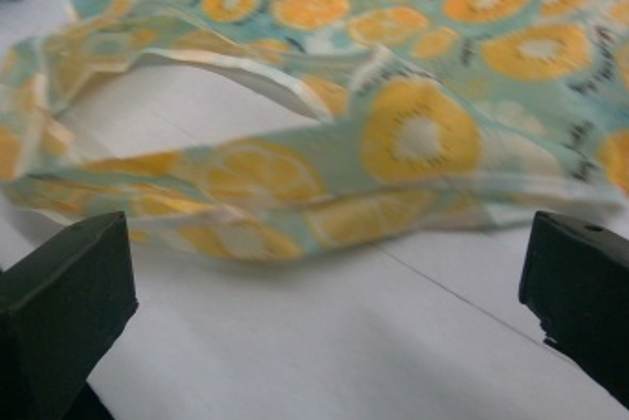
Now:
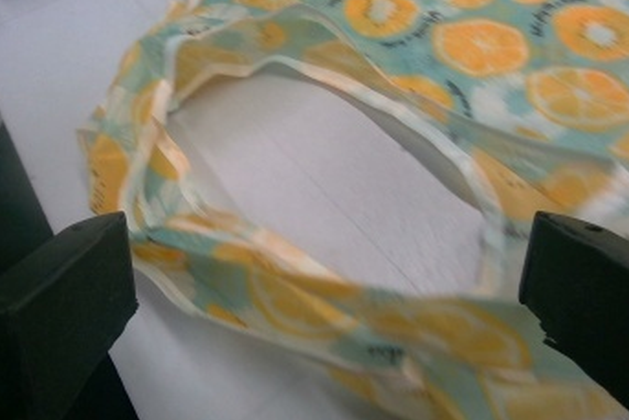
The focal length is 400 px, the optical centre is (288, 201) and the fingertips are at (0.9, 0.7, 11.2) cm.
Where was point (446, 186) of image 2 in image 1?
[290, 109]
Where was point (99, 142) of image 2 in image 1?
out of view
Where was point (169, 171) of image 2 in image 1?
[60, 147]
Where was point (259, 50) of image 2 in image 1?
[133, 50]
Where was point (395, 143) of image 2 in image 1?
[248, 90]
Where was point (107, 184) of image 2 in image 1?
[0, 159]
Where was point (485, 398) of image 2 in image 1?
[311, 225]
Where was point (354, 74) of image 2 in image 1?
[211, 48]
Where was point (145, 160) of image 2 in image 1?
[37, 142]
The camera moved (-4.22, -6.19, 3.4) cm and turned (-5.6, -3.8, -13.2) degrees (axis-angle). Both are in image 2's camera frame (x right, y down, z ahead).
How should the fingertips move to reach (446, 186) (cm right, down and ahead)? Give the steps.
Match in image 1: (290, 109)
Lens distortion: small
With the camera's turn undone = (290, 109) rotated by (5.6, 3.8, 13.2) degrees = (343, 73)
Parallax in y = 73 − 186 = -113 px
Pixels from centre = 73 − 201 = -128 px
Depth = (focal length × move down − pixels from centre × move ahead) ÷ parallax = (400 × (-6.19) − (-128) × 3.4) ÷ (-113) = (-2476 − (-435.2)) ÷ (-113) = -2040.8 ÷ (-113) = 18.1 cm
Right of the camera = (x − centre x) × depth ÷ focal length = (446 − 288) × 18.1 ÷ 400 = 7.1 cm
Down from the camera = (y − centre y) × depth ÷ focal length = (186 − 201) × 18.1 ÷ 400 = -0.7 cm
From the fingertips = (right, down, depth) − fingertips = (7.1, -0.7, 18.1) − (0.9, 0.7, 11.2) = (6.2, -1.4, 6.9) cm
If I closed now, would that point be between the fingertips? no
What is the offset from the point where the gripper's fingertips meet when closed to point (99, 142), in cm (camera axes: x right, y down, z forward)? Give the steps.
Match in image 1: out of view, so can't triangulate
Estimated depth ≈ 16.5 cm
Right of the camera = (x − centre x) × depth ÷ focal length = (99 − 288) × 16.5 ÷ 400 = -7.8 cm
Down from the camera = (y − centre y) × depth ÷ focal length = (142 − 201) × 16.5 ÷ 400 = -2.4 cm
From the fingertips = (right, down, depth) − fingertips = (-7.8, -2.4, 16.5) − (0.9, 0.7, 11.2) = (-8.7, -3.1, 5.3) cm
If I closed now, would that point be between the fingertips? no
